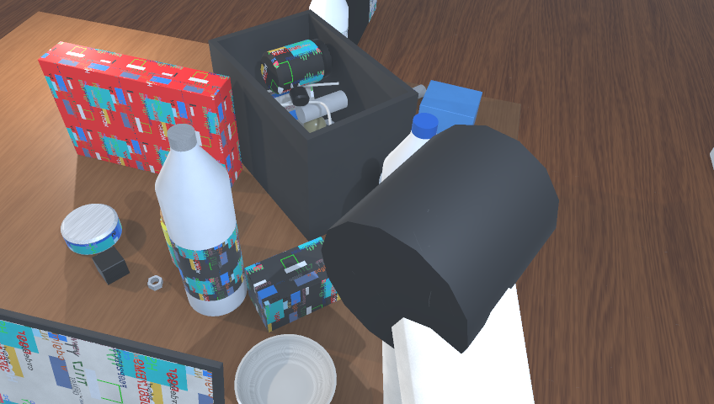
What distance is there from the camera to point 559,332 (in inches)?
60.08

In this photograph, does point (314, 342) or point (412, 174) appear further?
point (314, 342)

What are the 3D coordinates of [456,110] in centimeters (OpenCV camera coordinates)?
(19.0, -17.4, 107.1)

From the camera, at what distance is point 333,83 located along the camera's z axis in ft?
3.210

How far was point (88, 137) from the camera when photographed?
998 mm

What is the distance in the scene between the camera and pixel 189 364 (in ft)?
1.853

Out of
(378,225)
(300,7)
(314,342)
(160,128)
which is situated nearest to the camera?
(378,225)

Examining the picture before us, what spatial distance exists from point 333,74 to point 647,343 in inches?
44.93

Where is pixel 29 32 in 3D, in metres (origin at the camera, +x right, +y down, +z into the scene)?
(-0.765, -0.397, 1.316)

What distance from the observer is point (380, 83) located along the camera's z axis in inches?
35.72

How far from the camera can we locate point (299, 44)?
953 mm

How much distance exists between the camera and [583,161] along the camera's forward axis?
2013mm

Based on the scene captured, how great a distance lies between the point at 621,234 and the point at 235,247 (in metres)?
1.434

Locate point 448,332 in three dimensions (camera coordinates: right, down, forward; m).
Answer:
(0.050, 0.072, 0.309)

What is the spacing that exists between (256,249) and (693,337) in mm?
1280

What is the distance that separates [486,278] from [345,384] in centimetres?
50.9

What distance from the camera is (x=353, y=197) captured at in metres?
0.921

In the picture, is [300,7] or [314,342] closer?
[314,342]

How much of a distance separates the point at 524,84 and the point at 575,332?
116.0 centimetres

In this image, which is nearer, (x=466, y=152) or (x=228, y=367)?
(x=466, y=152)

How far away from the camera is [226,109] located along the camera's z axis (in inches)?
35.55

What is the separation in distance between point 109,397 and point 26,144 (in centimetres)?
64.0

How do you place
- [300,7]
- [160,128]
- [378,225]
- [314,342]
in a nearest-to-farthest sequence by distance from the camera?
[378,225], [314,342], [160,128], [300,7]
